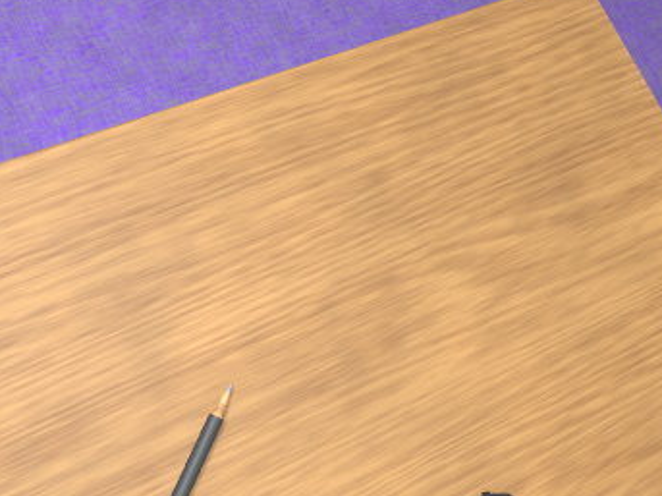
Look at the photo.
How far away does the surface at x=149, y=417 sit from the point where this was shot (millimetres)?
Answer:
Around 316 millimeters
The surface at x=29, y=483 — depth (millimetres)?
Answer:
Around 288 millimeters
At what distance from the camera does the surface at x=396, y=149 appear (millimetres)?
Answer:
Around 412 millimeters
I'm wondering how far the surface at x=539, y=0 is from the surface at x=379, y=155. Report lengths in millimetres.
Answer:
Around 183 millimeters
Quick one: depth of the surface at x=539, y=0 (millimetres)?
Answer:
Around 485 millimeters
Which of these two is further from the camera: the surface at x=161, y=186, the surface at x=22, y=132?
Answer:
The surface at x=22, y=132
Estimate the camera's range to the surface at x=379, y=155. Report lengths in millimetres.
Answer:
Around 406 millimeters
